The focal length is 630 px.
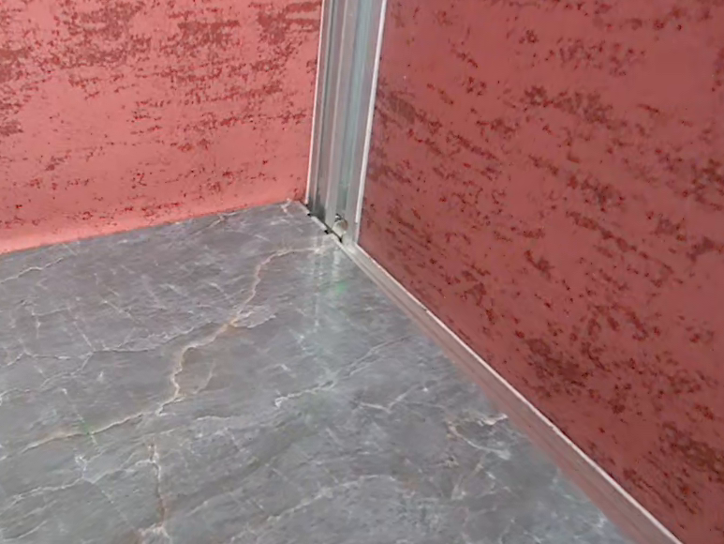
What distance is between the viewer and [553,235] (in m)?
0.39

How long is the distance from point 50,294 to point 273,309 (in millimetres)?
141

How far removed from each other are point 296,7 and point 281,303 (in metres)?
0.21

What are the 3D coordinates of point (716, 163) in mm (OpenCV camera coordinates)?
(132, -38, 312)

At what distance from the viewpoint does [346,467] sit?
0.28 metres

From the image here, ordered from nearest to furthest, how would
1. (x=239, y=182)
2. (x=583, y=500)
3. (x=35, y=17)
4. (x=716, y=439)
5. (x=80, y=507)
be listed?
(x=80, y=507) → (x=583, y=500) → (x=716, y=439) → (x=35, y=17) → (x=239, y=182)

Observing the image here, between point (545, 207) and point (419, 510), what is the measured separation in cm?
18.2

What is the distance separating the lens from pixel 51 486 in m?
0.25

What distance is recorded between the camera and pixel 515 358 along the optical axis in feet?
1.40

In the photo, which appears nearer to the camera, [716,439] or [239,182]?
[716,439]

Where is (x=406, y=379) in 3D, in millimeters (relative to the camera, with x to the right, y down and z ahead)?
(18, 52, 342)

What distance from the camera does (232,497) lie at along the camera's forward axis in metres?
0.26

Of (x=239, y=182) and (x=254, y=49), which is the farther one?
(x=239, y=182)

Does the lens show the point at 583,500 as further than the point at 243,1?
No

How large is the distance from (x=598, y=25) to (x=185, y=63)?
24.6 cm

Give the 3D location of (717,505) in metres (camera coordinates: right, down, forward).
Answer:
(0.147, 0.097, 0.332)

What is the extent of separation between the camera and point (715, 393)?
0.33m

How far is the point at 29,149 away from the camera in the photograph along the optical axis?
40.3 centimetres

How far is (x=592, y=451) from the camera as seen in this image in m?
0.39

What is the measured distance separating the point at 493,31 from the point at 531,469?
0.737 ft

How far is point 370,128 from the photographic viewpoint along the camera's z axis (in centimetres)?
51.3

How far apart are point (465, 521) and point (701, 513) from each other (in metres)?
0.13

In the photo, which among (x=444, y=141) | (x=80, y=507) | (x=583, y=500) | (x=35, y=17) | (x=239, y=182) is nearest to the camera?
(x=80, y=507)
